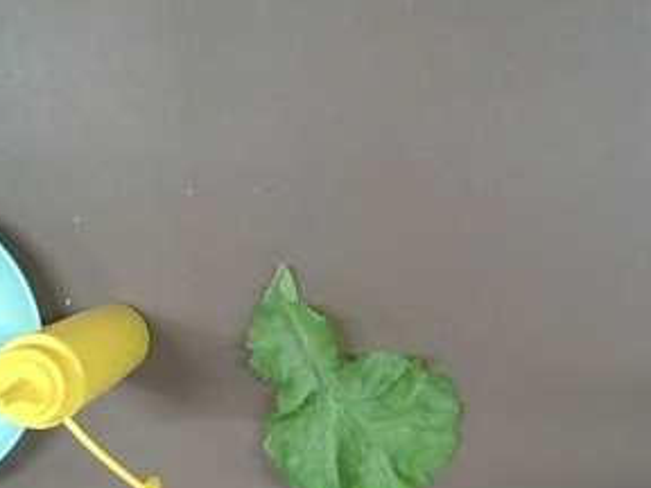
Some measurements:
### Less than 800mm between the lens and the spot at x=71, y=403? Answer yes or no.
Yes.

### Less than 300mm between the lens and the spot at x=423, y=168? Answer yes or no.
No.

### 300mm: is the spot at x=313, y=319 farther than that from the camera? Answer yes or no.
Yes.

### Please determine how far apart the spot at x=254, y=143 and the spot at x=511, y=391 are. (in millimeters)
Approx. 226mm.

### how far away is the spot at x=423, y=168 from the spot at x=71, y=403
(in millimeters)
Approx. 255mm.

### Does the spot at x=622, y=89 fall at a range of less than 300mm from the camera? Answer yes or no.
No.

